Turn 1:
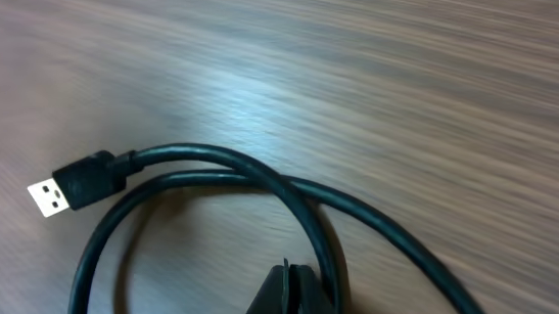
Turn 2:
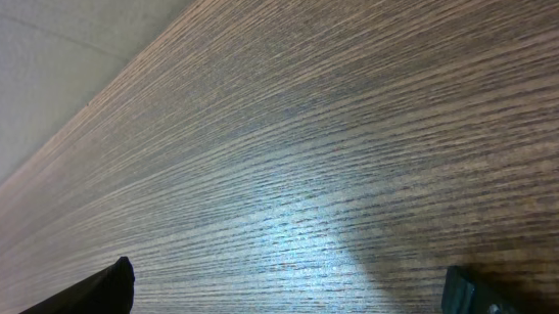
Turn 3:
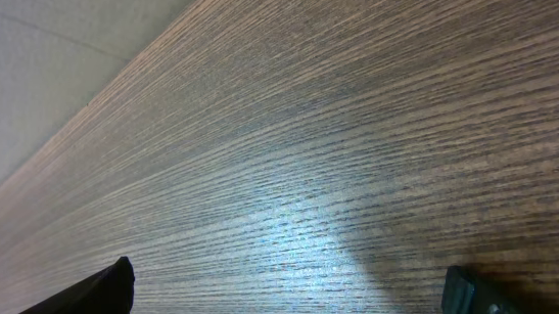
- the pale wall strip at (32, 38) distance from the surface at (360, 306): 269 millimetres.
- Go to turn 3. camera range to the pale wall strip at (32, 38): 236 millimetres.
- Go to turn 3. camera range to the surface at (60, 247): 308 millimetres.
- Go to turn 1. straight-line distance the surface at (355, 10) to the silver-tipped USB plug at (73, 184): 123 millimetres.
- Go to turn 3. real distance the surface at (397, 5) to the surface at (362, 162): 59 millimetres.
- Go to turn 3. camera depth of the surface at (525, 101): 91 millimetres.
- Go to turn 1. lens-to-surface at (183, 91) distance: 133 millimetres.
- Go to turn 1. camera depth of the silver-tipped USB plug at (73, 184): 127 millimetres.
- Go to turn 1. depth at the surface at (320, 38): 120 millimetres.
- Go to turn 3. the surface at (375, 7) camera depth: 125 millimetres.
